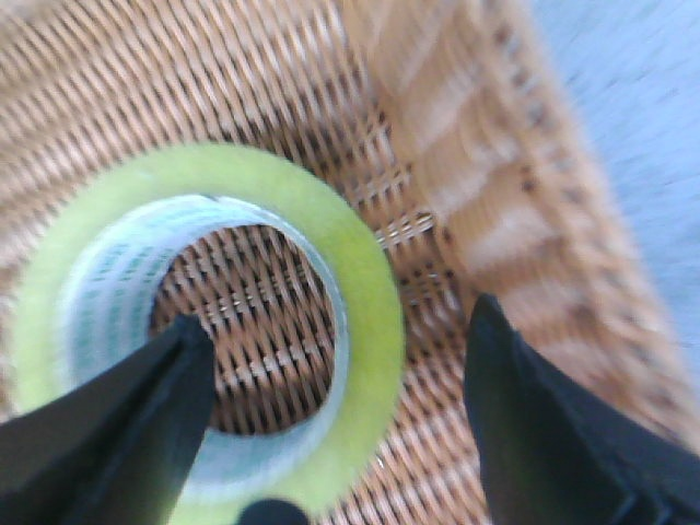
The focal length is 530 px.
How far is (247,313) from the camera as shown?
0.199 m

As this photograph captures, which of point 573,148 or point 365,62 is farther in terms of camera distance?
point 365,62

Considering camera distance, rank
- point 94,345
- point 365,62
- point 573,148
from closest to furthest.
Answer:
point 573,148, point 94,345, point 365,62

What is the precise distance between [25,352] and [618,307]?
0.534 feet

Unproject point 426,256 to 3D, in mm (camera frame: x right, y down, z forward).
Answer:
(27, 7, 193)

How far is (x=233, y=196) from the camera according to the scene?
0.494 feet

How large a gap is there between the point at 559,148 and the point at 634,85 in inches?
3.49

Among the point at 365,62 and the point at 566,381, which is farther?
the point at 365,62

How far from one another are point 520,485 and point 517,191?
0.268ft

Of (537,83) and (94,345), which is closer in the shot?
(537,83)

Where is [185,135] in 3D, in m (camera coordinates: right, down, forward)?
(-0.064, -0.040, 0.209)

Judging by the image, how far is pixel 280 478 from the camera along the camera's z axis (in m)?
0.145

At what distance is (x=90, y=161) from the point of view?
8.44 inches

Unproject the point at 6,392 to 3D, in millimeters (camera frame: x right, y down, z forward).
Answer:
(-131, 58, 205)

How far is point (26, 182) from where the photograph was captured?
218 millimetres

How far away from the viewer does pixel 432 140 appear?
17.8 centimetres

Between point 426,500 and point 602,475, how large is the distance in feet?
0.439

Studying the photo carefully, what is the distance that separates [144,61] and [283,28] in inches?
2.25

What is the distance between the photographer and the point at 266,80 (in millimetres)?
206

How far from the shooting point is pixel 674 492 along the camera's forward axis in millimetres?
63

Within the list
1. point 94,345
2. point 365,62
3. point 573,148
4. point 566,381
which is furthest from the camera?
point 365,62

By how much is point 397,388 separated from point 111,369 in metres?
0.078

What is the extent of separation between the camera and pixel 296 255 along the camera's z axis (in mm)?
199
